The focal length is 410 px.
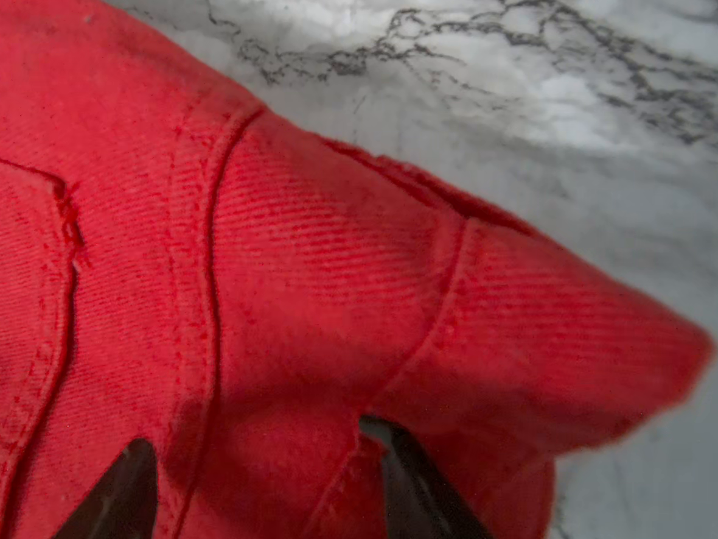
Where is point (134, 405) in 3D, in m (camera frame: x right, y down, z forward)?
(-0.055, 0.031, 0.093)

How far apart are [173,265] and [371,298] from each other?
0.04 meters

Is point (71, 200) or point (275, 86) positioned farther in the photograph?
point (275, 86)

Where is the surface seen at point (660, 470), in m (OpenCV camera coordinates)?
(0.063, 0.040, 0.110)

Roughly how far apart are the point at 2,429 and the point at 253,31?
12.0cm

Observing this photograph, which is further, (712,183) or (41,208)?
(712,183)

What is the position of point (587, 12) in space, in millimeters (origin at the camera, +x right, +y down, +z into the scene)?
(51, -56, 104)

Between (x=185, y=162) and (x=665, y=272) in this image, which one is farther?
(x=665, y=272)

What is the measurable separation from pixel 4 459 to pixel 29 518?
0.02 metres

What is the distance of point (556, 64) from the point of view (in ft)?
0.34

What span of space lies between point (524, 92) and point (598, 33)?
0.063 ft

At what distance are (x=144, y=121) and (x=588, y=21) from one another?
10.5cm

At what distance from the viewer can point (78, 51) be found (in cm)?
8.2

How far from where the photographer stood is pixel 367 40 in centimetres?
10.5

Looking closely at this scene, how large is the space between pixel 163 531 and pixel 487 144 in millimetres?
117

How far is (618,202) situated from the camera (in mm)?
107

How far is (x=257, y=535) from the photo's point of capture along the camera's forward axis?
0.313 ft

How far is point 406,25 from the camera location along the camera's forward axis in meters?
0.10

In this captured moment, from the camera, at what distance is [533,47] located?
10.5 cm

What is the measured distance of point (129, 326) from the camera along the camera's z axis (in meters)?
0.09

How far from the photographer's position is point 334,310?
0.08m
